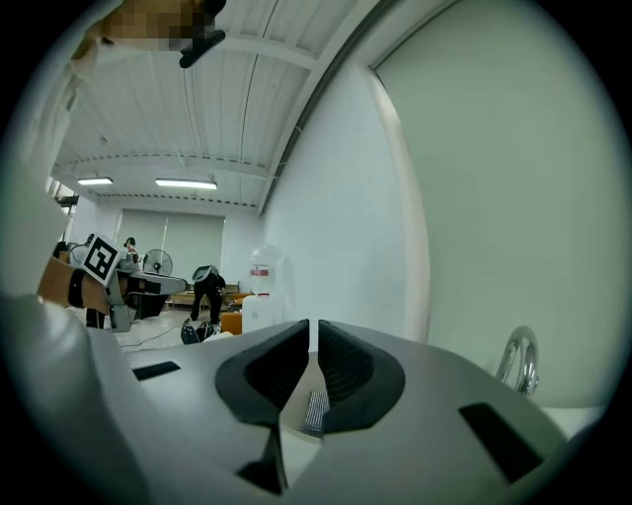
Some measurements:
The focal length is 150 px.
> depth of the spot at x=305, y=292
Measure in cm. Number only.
98.6
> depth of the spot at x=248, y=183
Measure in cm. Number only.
285.3
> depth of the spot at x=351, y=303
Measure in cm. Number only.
57.0
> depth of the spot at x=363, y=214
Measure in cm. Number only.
55.5
